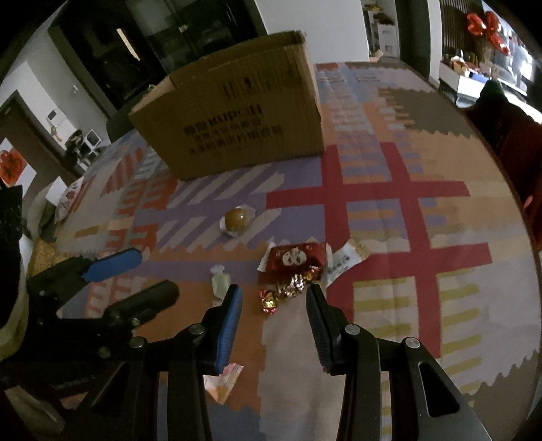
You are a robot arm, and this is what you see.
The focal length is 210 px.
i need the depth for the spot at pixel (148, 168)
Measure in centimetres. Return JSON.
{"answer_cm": 39.4}
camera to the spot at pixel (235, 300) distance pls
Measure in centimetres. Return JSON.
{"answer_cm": 9.8}
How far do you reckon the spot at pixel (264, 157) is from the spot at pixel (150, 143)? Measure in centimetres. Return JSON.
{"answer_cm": 16.3}
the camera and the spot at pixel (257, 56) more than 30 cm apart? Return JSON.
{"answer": false}
